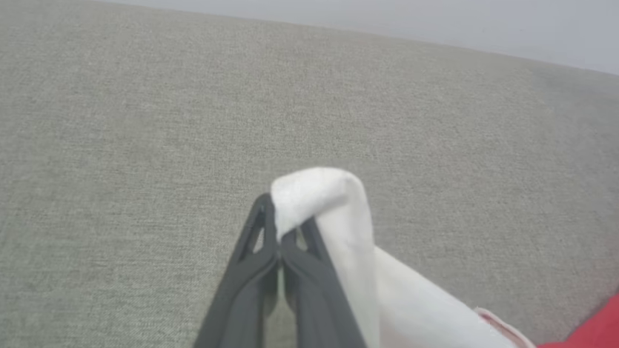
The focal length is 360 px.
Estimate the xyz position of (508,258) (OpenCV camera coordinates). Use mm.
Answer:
(122, 52, 226)

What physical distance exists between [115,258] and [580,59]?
83.4 cm

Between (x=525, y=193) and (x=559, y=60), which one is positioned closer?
(x=525, y=193)

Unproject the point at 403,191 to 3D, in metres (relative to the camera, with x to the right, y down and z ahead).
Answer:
(0.062, 0.011, 0.246)

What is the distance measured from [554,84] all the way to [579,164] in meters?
0.15

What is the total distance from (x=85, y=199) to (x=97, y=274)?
0.05 metres

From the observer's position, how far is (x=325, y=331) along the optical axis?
0.07 metres

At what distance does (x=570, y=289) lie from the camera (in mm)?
221

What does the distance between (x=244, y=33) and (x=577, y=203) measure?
1.069ft

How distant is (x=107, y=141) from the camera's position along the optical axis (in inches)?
8.97

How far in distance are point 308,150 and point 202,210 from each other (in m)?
0.09

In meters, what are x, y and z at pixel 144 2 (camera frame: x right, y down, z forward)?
(-0.249, -0.259, 0.541)

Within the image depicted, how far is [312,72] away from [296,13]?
0.959 feet

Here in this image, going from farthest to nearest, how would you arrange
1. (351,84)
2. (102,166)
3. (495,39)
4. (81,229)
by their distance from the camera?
(495,39) > (351,84) > (102,166) > (81,229)

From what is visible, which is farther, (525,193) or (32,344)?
(525,193)

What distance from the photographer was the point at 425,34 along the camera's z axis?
2.032 feet

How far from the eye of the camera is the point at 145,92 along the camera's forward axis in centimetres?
26.9

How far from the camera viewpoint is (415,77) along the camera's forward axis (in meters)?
0.36

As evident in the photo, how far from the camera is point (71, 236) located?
18.1 centimetres

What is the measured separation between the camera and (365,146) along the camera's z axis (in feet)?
0.88

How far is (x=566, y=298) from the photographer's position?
216 mm

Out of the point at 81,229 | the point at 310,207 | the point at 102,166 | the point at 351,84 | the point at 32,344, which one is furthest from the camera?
the point at 351,84

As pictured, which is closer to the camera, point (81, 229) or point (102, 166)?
point (81, 229)
